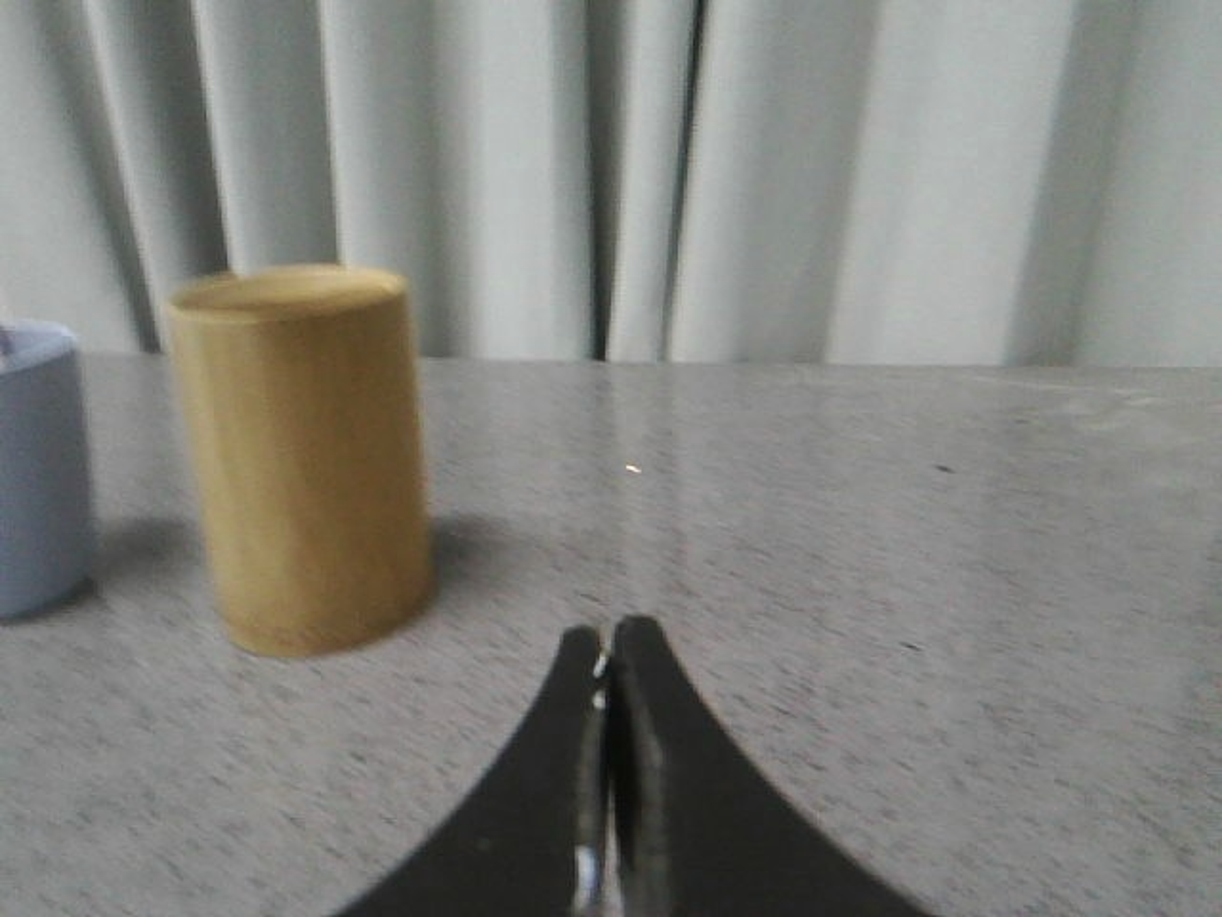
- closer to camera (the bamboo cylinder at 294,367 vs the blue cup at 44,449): The bamboo cylinder
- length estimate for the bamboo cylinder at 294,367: 15 centimeters
